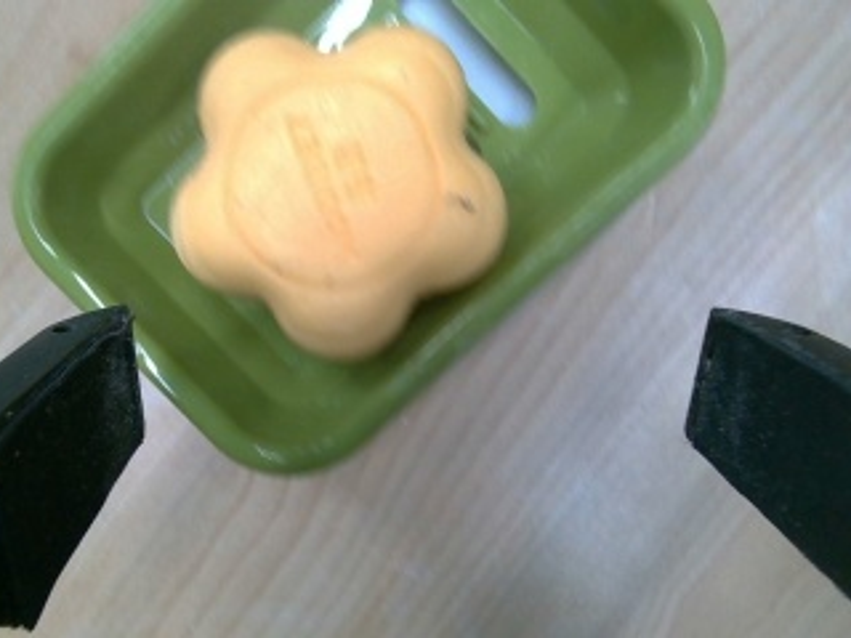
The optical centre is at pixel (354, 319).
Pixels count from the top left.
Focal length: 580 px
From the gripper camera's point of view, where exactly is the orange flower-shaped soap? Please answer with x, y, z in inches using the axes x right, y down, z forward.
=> (-0.1, -0.8, 3.9)
